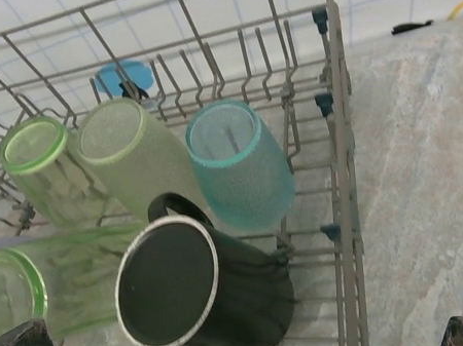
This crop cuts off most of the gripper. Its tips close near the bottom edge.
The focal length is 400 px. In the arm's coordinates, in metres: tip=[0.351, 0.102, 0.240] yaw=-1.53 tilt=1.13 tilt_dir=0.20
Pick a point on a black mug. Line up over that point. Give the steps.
Black mug: pixel (202, 292)
Going straight down, the gripper lands: below the image
Error right in the image ~ -0.058 m
Error up in the image ~ 0.059 m
Image right, in the arm's axes = (cos(yaw), sin(yaw)) = (cos(-1.53), sin(-1.53)) = (0.041, -0.999)
Image up, in the arm's axes = (-sin(yaw), cos(yaw)) = (0.999, 0.041)
Move = error right * image right + error up * image up = -0.058 * (0.041, -0.999) + 0.059 * (0.999, 0.041) = (0.057, 0.060) m
Goal = tip + move = (0.351, 0.102) + (0.057, 0.060) = (0.408, 0.162) m
Length of the move = sqrt(0.057**2 + 0.060**2) = 0.083 m
Already lined up (within 0.02 m)? 0.083 >= 0.02, so no
